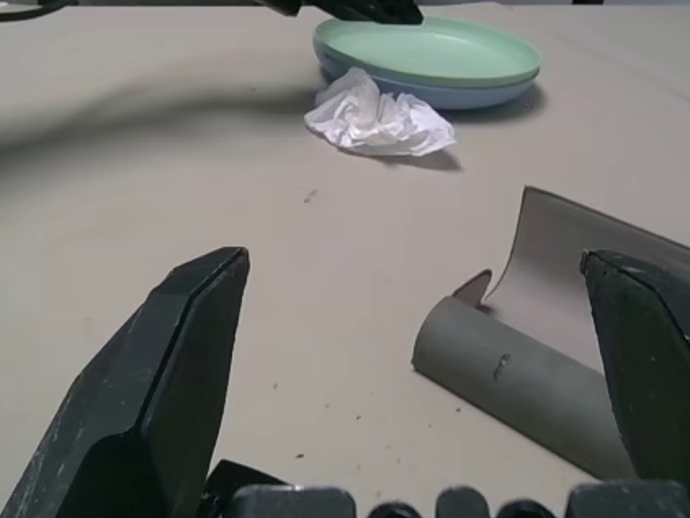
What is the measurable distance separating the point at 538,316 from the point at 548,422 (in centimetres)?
7.1

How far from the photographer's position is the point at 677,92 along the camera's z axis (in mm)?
580

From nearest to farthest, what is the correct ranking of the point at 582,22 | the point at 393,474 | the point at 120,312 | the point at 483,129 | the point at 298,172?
1. the point at 393,474
2. the point at 120,312
3. the point at 298,172
4. the point at 483,129
5. the point at 582,22

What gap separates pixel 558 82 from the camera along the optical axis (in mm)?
566

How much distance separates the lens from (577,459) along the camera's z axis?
22.3 centimetres

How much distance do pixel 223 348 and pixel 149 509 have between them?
0.034m

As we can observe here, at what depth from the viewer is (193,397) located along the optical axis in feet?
0.324

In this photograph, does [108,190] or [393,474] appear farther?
[108,190]

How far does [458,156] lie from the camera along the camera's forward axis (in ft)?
1.363

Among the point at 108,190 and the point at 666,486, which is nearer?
the point at 666,486

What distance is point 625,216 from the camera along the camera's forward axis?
0.374 meters

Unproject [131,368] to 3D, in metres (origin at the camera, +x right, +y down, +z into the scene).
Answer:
(-0.029, 0.015, 0.088)

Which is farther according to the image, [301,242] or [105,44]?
[105,44]

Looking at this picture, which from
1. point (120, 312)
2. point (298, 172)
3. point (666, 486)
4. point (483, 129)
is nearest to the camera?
point (666, 486)

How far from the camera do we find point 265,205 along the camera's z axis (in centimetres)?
33.9

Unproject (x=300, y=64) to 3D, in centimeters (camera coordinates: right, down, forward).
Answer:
(-3.8, -16.4, 52.9)

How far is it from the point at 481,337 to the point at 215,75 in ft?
1.099

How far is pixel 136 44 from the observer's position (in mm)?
526

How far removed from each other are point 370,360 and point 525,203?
0.100 meters

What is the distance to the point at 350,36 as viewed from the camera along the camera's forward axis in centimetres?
55.9

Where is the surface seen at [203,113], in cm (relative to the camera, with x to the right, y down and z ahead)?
(-9.5, -9.8, 42.6)

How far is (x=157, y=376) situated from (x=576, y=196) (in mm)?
346
